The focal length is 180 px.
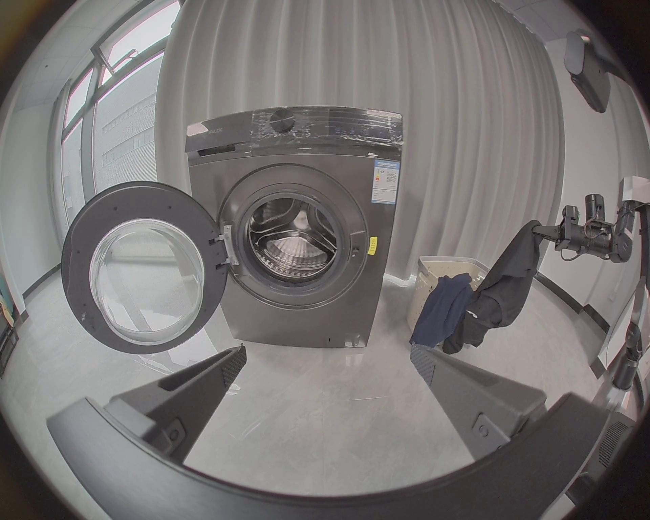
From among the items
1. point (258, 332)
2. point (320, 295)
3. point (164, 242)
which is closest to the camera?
point (164, 242)

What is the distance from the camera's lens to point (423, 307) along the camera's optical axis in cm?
61.9

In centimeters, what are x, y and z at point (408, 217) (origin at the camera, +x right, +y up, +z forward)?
(52.6, 26.3, 102.0)

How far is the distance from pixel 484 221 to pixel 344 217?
1217mm

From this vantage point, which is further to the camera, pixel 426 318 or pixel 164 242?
pixel 426 318

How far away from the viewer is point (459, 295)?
1.653 feet

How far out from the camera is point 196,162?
382 mm

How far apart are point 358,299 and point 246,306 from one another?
0.40m

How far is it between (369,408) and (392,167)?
2.435 feet

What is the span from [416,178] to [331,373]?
1.09 meters

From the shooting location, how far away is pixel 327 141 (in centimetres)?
36.6

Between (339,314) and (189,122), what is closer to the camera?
(339,314)

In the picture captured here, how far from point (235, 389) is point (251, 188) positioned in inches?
26.91

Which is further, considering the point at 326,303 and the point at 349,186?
the point at 326,303

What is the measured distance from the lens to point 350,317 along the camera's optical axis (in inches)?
24.01

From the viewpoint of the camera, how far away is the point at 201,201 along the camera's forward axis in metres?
0.44

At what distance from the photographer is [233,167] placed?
0.39 meters

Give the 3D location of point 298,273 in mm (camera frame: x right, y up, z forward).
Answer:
(-96, -48, 638)

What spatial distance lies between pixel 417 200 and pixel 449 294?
0.66 metres

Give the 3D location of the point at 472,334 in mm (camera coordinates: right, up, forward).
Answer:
(632, -321, 575)

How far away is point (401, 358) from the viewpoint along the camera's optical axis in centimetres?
65.5

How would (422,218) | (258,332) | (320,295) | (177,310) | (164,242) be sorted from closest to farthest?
1. (164,242)
2. (177,310)
3. (320,295)
4. (258,332)
5. (422,218)

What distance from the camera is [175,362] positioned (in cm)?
54.9
